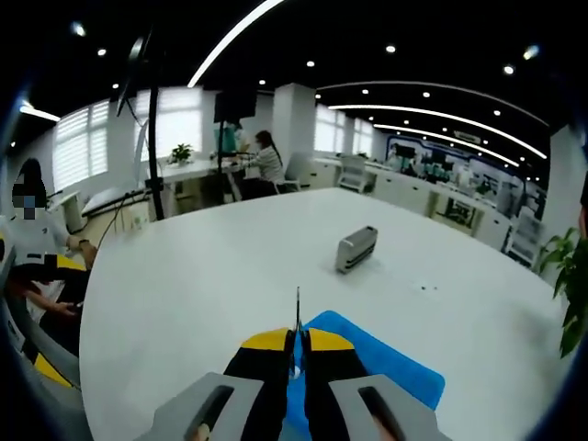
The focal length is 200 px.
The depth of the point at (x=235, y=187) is 2.20 meters.
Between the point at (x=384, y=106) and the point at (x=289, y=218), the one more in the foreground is the point at (x=289, y=218).
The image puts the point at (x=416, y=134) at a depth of 4.49 meters.
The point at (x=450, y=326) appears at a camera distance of 0.22 meters.
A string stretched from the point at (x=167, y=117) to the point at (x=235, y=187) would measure 2.90 meters.
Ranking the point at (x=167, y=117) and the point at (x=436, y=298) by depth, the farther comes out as the point at (x=167, y=117).
